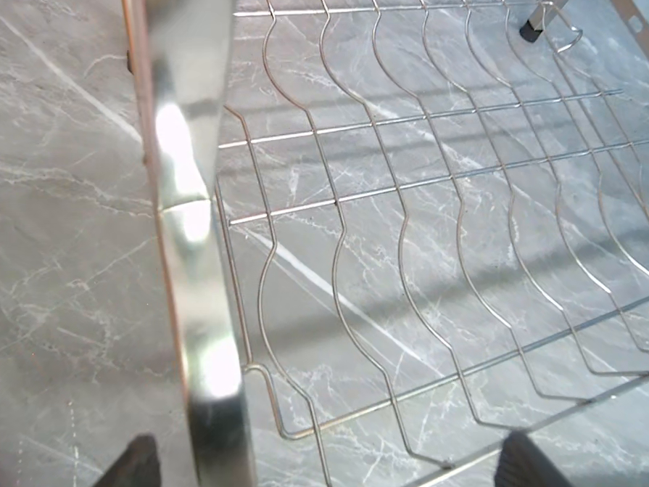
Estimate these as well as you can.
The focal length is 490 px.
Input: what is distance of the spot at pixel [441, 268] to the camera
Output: roughly 29.1 centimetres
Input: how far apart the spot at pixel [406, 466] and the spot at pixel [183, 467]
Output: roughly 10.3 centimetres
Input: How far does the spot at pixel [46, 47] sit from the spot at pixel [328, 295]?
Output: roughly 21.0 centimetres
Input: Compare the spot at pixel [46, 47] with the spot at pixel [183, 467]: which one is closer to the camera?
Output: the spot at pixel [183, 467]
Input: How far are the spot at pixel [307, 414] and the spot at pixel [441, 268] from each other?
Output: roughly 11.0 centimetres
